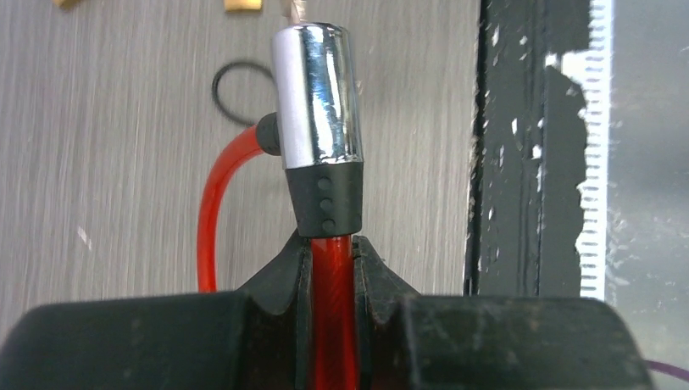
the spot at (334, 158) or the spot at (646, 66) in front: spot at (334, 158)
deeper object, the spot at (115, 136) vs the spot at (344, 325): spot at (115, 136)
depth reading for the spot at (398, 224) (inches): 14.3
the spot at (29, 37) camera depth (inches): 14.3
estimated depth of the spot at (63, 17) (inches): 14.4
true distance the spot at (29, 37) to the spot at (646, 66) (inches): 24.6
